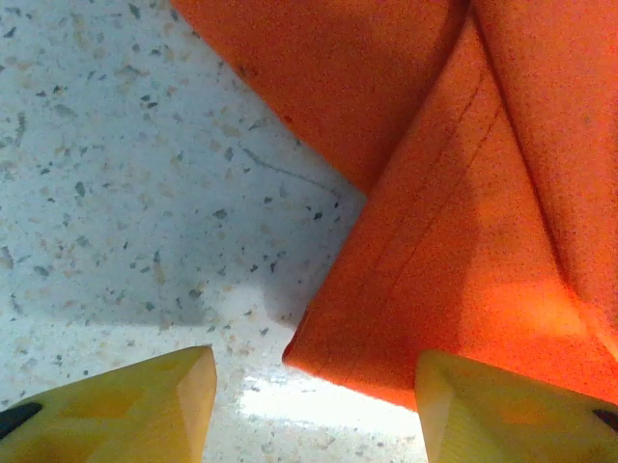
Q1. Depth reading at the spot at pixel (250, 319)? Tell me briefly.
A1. Looks like 0.10 m.

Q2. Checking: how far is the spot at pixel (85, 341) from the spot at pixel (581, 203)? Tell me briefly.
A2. About 0.14 m, straight-line.

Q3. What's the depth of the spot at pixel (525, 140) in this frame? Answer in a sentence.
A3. It's roughly 0.09 m from the lens.

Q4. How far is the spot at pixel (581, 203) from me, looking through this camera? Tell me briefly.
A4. About 0.09 m from the camera.

